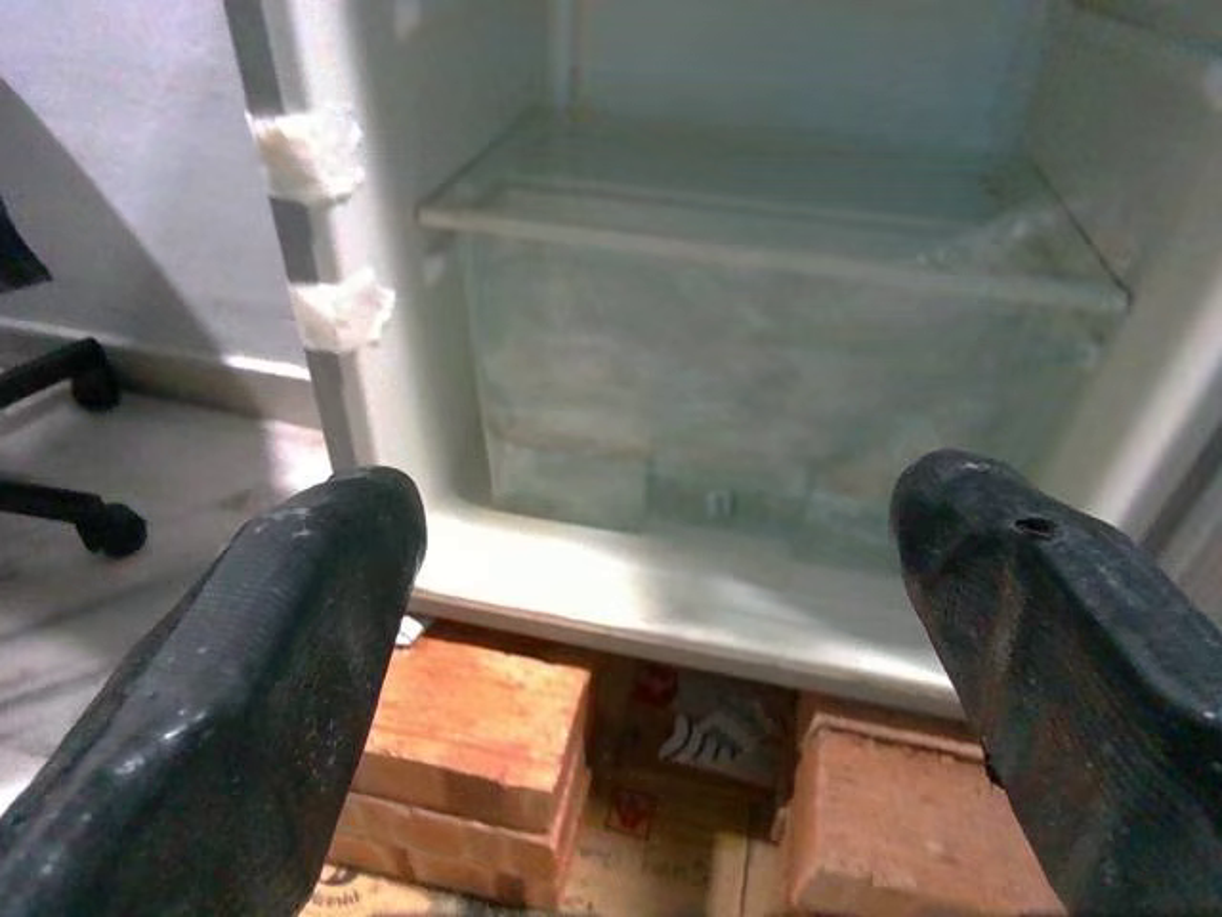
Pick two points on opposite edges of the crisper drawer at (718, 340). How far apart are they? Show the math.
Real size ≈ 34.8 cm
Edge pixels: (471, 312), (1080, 381)
Size in the image = sqrt((1080 - 471)^2 + (381 - 312)^2) = 613 px
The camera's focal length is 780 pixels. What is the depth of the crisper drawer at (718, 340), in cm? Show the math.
Distance = focal length * real size / size in the image = 780 * 34.8 / 613 = 44.3 cm
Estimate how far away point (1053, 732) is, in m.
0.069
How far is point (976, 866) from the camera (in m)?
0.446
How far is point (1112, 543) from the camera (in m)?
0.070
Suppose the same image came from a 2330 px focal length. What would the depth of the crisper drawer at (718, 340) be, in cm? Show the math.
Distance = focal length * real size / size in the image = 2330 * 34.8 / 613 = 132.3 cm
